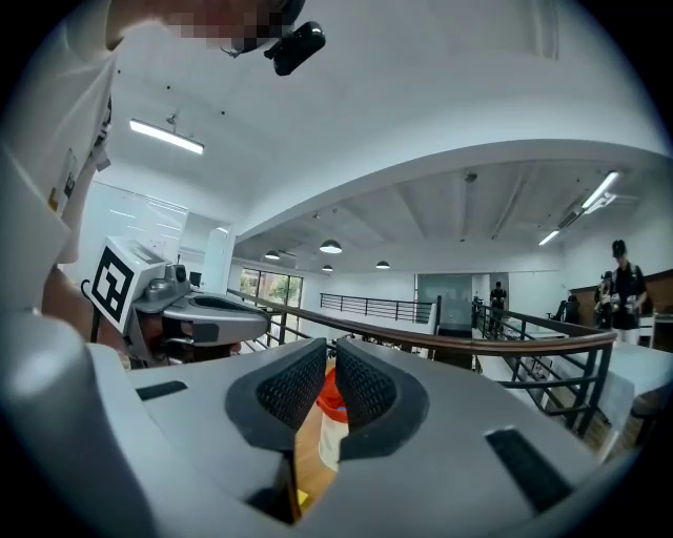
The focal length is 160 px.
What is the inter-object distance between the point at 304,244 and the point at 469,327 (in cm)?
806.1

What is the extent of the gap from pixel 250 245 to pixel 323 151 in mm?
5530

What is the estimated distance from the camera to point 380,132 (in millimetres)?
1233

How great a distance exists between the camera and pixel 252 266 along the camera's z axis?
6.287m

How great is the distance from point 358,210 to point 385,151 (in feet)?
11.358

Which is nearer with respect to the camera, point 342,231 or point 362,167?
point 362,167

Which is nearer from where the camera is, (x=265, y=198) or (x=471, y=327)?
(x=265, y=198)

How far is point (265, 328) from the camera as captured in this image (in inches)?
6.09

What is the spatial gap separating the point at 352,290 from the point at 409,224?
4.311 m

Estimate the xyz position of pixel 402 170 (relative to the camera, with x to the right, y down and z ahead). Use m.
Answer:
(0.553, -0.736, 1.086)

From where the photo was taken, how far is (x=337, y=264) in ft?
27.382

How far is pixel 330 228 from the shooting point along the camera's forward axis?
18.980 ft

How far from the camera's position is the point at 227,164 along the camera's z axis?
285.8 cm

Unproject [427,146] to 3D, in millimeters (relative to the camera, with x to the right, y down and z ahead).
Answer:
(700, -862, 901)

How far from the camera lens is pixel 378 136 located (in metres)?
1.241

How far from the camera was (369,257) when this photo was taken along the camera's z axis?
7.440 metres

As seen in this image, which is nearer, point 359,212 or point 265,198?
point 265,198
